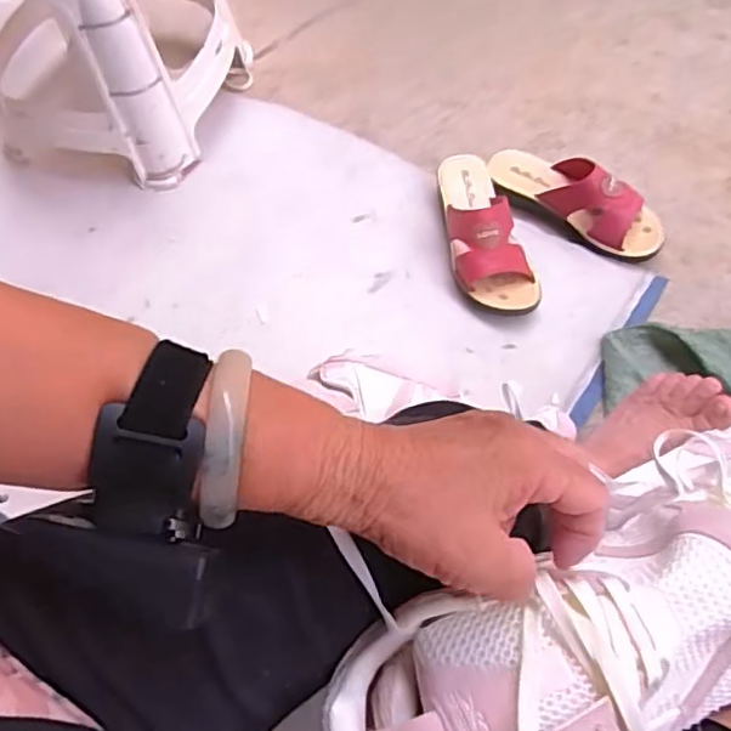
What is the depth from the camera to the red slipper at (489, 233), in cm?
86.6
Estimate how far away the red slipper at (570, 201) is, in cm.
89.4
